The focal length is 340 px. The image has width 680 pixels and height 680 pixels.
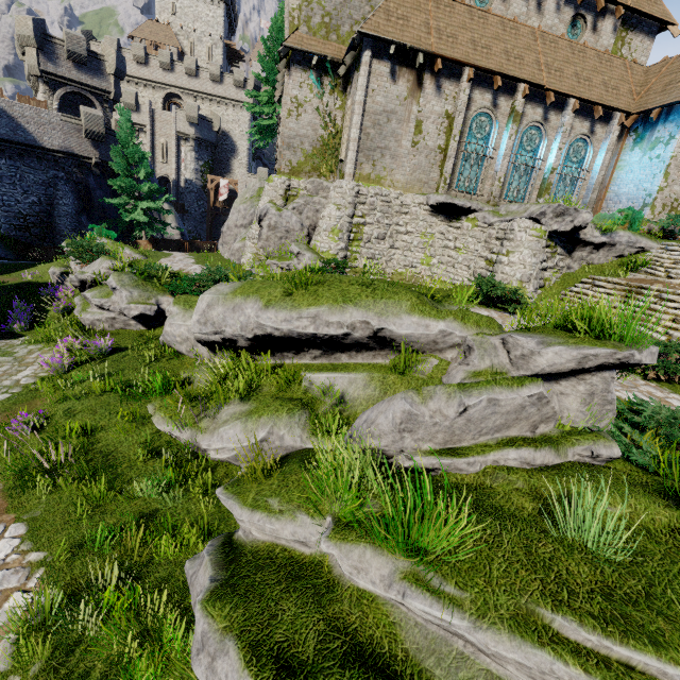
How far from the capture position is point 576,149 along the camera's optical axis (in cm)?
1845

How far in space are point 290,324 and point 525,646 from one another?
236 inches

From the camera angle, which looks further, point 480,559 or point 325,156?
point 325,156

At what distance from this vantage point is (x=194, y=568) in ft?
13.8

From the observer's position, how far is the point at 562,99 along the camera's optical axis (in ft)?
56.9

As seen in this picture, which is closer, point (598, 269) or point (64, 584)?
point (64, 584)

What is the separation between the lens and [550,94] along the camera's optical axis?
656 inches

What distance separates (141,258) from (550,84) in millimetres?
22498

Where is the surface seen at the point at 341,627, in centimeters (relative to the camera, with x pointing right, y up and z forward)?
(1, -247, 292)

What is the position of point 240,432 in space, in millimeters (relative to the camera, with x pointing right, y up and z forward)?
(-1891, -1770, 6473)

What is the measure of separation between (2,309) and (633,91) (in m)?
32.4

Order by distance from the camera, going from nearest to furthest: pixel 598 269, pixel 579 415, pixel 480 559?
1. pixel 480 559
2. pixel 579 415
3. pixel 598 269

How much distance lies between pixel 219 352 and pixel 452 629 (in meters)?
8.18

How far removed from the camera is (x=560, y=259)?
1510cm

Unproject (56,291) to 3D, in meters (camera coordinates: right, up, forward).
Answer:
(-12.68, 2.17, 15.23)

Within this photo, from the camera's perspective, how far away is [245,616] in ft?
9.78

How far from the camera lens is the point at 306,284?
7.49m

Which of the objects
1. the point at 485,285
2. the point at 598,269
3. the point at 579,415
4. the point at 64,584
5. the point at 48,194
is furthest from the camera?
the point at 48,194

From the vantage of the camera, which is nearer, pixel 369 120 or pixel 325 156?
pixel 369 120

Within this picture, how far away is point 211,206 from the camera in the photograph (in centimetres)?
4778

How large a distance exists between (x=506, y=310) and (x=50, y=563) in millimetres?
14371

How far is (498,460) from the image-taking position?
4.39 meters

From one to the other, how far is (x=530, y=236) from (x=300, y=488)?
13748 millimetres
